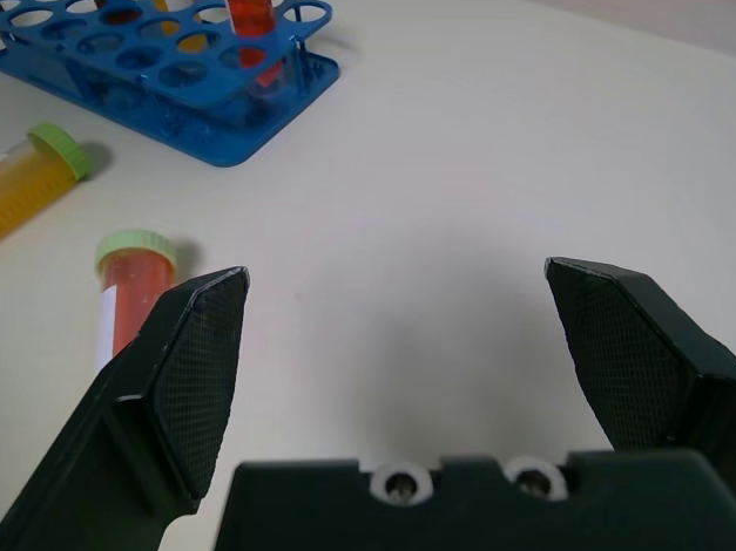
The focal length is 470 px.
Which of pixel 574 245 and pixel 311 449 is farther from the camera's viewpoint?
pixel 574 245

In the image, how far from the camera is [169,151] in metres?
0.295

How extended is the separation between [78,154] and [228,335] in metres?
0.242

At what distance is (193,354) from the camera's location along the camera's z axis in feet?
0.237

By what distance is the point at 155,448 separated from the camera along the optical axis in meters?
0.063

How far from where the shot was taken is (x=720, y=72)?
0.352 metres

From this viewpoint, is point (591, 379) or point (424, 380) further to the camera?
point (424, 380)

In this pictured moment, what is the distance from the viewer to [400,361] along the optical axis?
0.205m

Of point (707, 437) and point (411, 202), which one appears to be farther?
point (411, 202)

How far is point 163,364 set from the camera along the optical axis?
64 millimetres

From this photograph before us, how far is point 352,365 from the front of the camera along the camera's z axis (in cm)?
20.4

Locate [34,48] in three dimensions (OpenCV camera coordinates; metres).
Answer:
(-0.223, -0.152, 0.301)

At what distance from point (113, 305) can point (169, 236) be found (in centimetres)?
6.5

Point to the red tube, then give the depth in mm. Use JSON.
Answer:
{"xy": [133, 287], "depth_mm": 204}

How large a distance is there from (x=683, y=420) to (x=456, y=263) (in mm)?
178

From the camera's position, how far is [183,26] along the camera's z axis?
302 millimetres

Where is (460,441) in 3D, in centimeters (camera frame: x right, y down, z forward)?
(3.6, 6.5, 18.2)

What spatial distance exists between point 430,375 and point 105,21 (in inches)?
12.88
